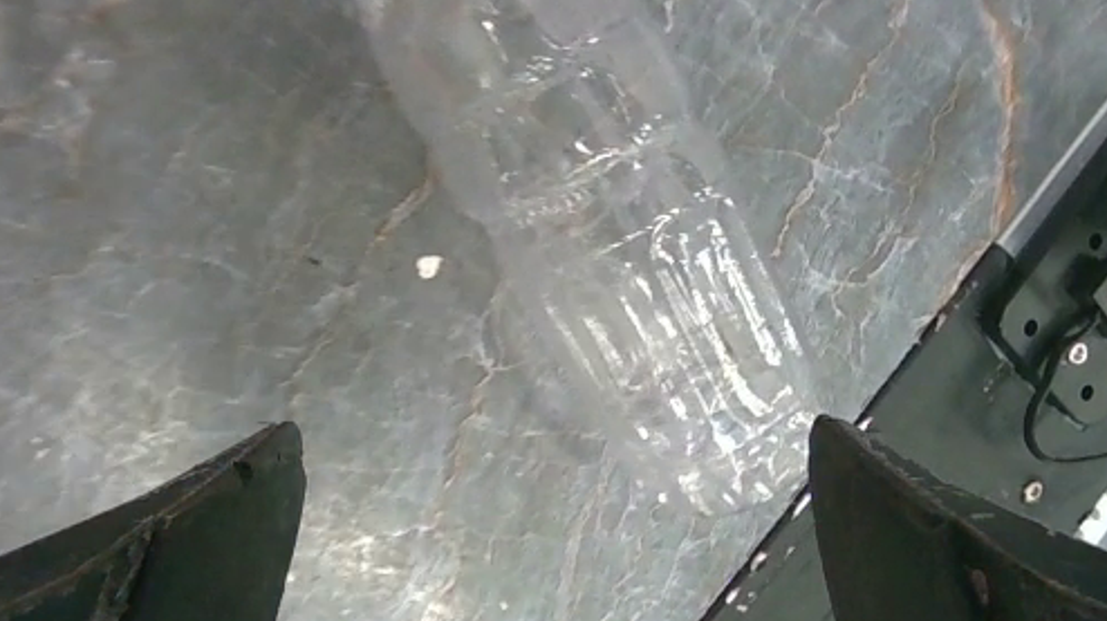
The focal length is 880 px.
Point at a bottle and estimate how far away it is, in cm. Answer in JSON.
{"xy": [521, 52], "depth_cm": 19.4}
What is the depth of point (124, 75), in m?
0.22
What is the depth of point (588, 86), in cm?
19.7
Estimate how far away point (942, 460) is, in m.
0.32
